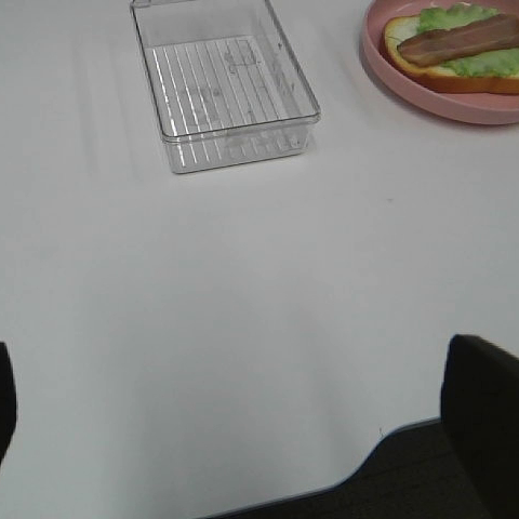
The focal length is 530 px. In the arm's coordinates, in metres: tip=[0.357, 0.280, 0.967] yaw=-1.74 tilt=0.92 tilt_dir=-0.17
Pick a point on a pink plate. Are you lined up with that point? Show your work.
Pink plate: at (447, 106)
Where the gripper would land if it went straight down: (216, 496)
Error right in the picture ≈ 0.205 m
Error up in the picture ≈ 0.321 m
Picture right, in the arm's axes = (cos(yaw), sin(yaw)) = (cos(-1.74), sin(-1.74)) = (-0.168, -0.986)
Picture up, in the arm's axes = (-sin(yaw), cos(yaw)) = (0.986, -0.168)
Move = error right × picture right + error up × picture up = 0.205 × (-0.168, -0.986) + 0.321 × (0.986, -0.168) = (0.282, -0.256) m
Goal = tip + move = (0.357, 0.280) + (0.282, -0.256) = (0.639, 0.024) m
Length of the move = √(0.282² + (-0.256)²) = 0.381 m
Lined up (within 0.02 m)? 0.381 ≥ 0.02, so no
